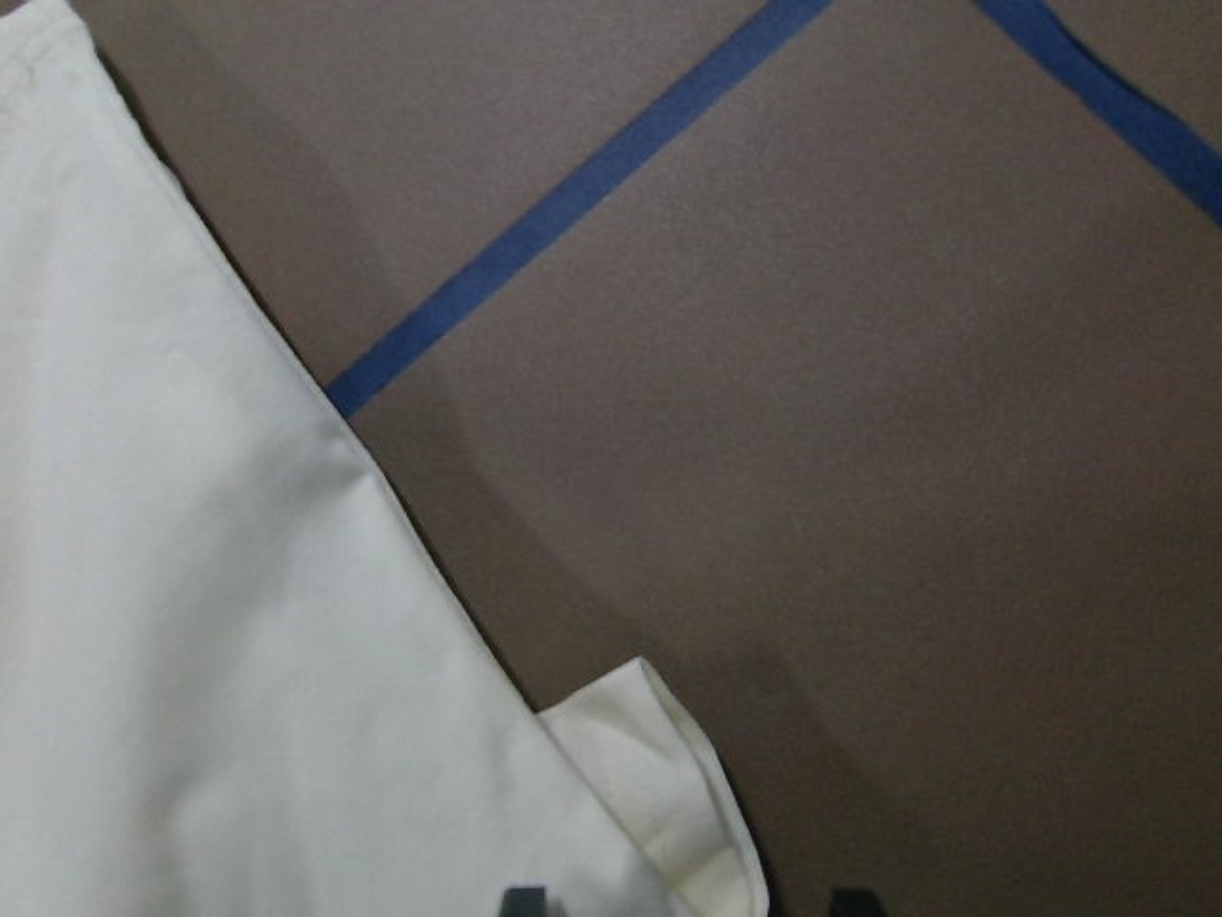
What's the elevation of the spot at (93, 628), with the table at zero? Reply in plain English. It's 17mm up.
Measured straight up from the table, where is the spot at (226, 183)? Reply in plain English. Its height is 0mm.
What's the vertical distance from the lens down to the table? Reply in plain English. The camera is at 181mm.
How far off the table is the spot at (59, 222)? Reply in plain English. It's 17mm up.
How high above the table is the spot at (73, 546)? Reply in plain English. Its height is 17mm.
